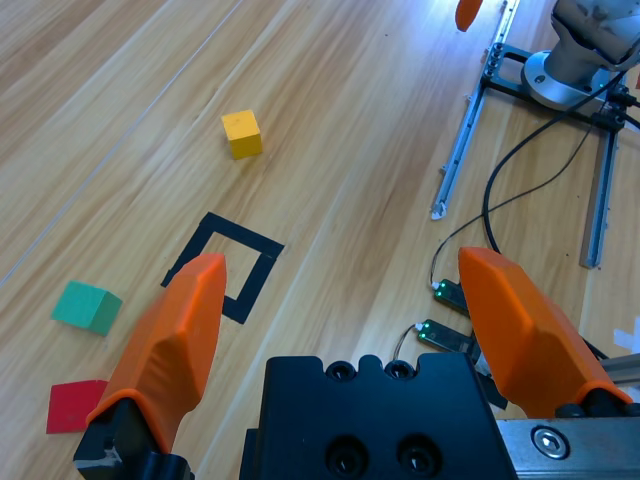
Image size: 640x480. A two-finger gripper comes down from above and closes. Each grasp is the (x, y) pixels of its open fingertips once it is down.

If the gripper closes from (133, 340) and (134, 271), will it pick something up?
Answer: No

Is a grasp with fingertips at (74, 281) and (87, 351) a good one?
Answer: Yes

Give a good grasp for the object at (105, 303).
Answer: [[62, 338], [122, 285]]

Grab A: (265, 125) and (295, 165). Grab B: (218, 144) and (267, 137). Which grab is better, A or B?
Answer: B

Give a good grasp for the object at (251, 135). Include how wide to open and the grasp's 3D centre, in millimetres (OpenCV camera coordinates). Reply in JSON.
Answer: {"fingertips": [[220, 146], [265, 135]], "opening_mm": 60, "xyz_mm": [-97, -132, 506]}

